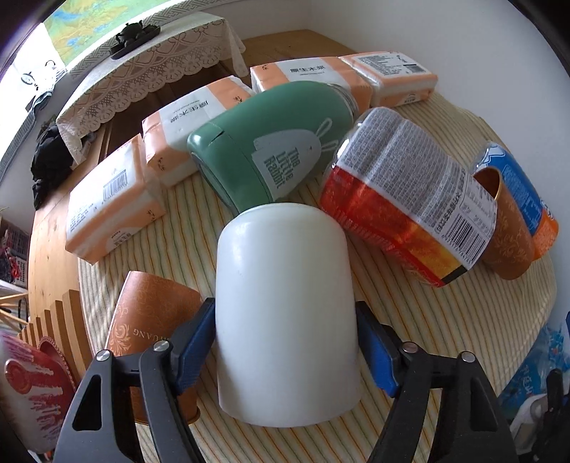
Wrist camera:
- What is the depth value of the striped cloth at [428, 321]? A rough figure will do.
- 14cm.
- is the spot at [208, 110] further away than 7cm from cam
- Yes.
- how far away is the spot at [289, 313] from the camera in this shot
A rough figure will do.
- 8cm.
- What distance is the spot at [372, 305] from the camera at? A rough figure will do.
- 15cm.
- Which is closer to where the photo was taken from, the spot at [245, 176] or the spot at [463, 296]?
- The spot at [245, 176].
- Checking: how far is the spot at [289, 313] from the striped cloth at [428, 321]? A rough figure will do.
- 13cm.
